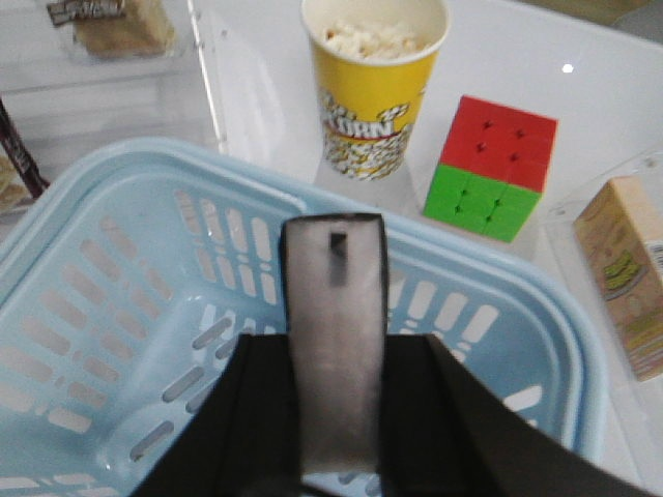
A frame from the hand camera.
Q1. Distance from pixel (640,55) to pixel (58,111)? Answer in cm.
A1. 68.7 centimetres

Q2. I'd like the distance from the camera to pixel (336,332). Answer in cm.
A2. 9.8 centimetres

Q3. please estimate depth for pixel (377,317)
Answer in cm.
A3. 9.8 centimetres

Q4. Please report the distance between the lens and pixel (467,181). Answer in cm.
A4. 43.2 centimetres

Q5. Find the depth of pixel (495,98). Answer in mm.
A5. 590 millimetres

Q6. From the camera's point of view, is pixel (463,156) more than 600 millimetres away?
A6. No

